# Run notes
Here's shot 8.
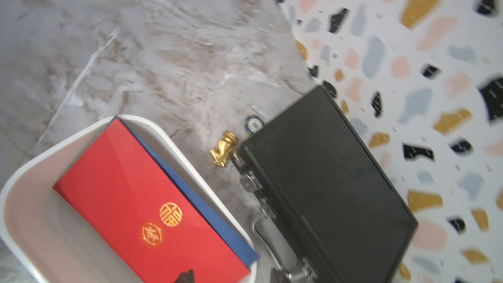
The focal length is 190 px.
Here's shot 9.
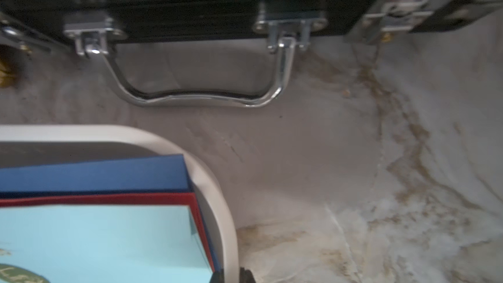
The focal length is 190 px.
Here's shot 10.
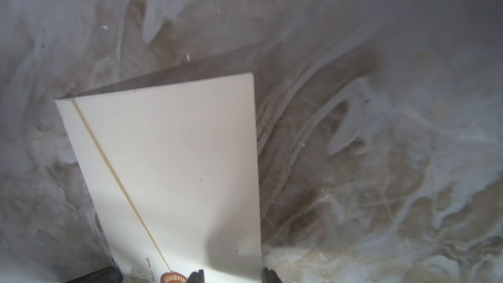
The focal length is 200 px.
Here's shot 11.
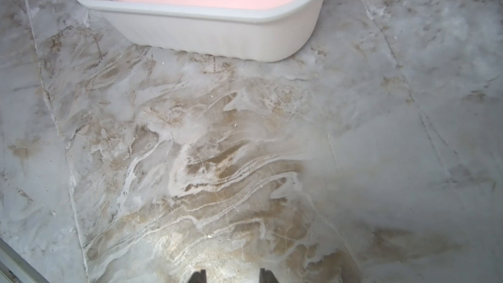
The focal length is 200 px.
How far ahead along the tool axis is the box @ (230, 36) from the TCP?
The box @ (230, 36) is 13.0 cm ahead.
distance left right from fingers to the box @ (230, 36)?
It's 0.4 cm left.
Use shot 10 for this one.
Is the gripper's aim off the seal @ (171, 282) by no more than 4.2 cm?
No.
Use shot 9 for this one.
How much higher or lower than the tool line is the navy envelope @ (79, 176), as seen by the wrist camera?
Just 5.3 cm up.
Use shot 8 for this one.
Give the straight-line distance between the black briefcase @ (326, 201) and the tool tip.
About 23.6 cm straight-line.
